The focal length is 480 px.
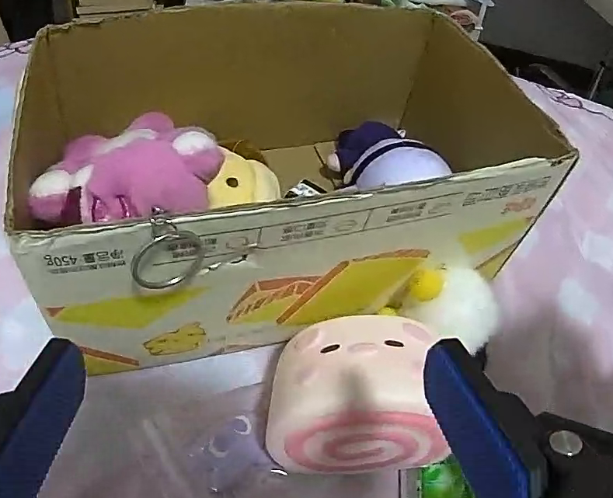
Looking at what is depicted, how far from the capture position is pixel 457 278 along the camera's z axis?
0.23 m

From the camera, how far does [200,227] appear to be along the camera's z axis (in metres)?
0.14

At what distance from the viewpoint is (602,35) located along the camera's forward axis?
4.162ft

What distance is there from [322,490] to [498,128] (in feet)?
0.69

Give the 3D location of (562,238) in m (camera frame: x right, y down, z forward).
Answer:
(0.191, -0.005, 0.322)

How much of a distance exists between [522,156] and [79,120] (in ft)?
0.81

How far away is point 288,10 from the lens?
0.24 m

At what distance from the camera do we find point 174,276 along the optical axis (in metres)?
0.16

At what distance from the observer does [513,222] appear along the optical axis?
226 millimetres

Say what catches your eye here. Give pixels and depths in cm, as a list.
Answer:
- pink roll plush (350,406): 16.8 cm
- cardboard box (287,243): 16.6 cm

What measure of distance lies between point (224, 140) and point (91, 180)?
6.25 inches

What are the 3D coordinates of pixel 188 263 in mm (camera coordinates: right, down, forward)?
(-39, 5, 156)

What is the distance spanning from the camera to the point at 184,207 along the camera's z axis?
16.4 centimetres

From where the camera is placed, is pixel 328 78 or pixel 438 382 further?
pixel 328 78

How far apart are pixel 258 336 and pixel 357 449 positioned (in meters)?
0.07

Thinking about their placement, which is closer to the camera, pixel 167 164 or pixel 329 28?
pixel 167 164

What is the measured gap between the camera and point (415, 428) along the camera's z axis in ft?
0.56

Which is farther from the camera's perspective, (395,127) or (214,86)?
(395,127)
